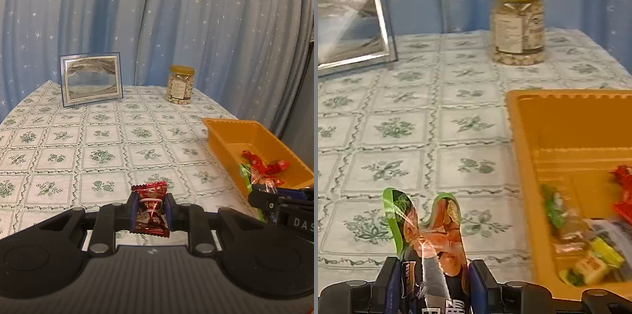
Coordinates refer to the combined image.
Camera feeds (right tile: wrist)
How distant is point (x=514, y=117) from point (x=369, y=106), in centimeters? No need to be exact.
25 cm
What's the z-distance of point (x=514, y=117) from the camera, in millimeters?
363 mm
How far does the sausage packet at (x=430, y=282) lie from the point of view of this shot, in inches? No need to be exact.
5 in
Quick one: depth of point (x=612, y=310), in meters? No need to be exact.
0.08 m
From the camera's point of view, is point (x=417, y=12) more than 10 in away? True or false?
true
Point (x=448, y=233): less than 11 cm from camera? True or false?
false
